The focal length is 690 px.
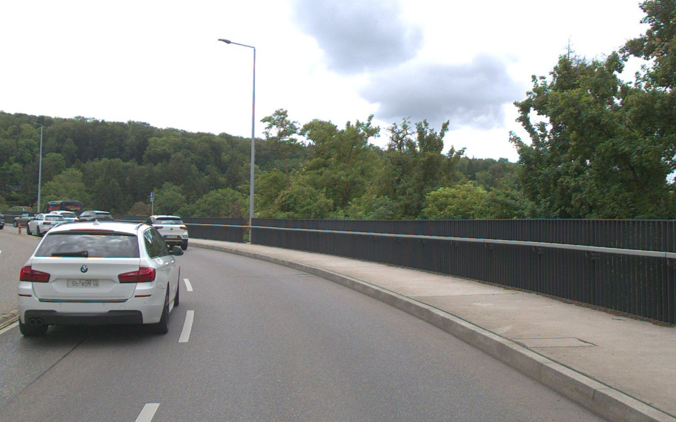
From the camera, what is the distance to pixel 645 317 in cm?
958

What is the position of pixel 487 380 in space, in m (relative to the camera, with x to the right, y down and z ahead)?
(1.41, 1.53, 6.59)

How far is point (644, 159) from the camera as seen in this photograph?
1304 centimetres

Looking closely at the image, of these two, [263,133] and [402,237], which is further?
[263,133]

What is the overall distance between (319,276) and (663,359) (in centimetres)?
1227

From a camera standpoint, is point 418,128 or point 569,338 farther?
point 418,128

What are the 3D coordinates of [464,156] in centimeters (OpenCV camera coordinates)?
(503, -207, 2792)

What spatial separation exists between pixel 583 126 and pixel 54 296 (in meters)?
11.6

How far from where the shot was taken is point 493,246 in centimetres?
1477

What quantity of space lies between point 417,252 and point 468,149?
978cm

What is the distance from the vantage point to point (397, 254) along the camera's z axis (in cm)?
2088

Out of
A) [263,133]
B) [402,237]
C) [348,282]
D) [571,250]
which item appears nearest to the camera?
[571,250]

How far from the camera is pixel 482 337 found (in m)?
8.35

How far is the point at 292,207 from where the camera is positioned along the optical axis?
43.7 meters

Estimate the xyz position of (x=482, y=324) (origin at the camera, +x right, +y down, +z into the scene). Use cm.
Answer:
(187, 141, 909)

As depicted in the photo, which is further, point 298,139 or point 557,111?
point 298,139

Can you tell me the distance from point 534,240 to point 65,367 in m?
8.86

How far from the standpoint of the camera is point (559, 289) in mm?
12068

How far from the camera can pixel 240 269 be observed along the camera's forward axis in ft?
69.8

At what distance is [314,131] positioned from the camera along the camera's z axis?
1612 inches

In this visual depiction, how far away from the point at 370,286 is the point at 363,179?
24666 mm

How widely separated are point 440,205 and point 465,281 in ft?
29.0

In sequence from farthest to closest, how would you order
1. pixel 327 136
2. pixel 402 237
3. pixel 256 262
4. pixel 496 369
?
pixel 327 136 > pixel 256 262 > pixel 402 237 > pixel 496 369
